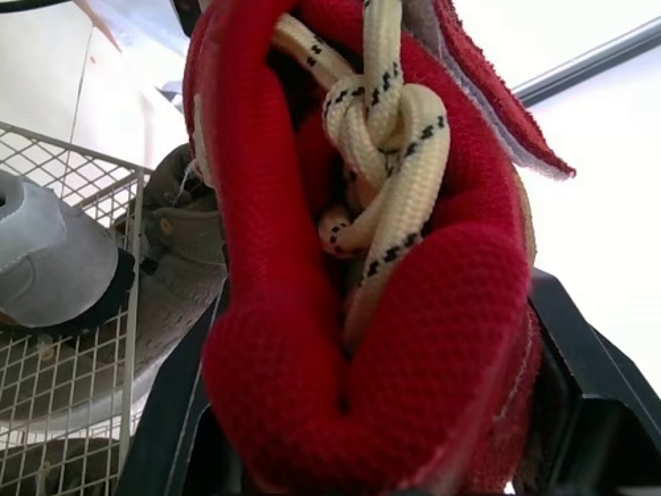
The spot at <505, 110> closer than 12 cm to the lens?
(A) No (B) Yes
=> B
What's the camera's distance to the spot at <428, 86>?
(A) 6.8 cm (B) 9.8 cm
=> A
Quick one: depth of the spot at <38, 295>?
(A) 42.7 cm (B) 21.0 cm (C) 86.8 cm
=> B
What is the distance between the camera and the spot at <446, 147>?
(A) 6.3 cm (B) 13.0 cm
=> A
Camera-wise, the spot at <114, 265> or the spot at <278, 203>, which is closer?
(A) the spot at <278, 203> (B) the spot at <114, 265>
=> A
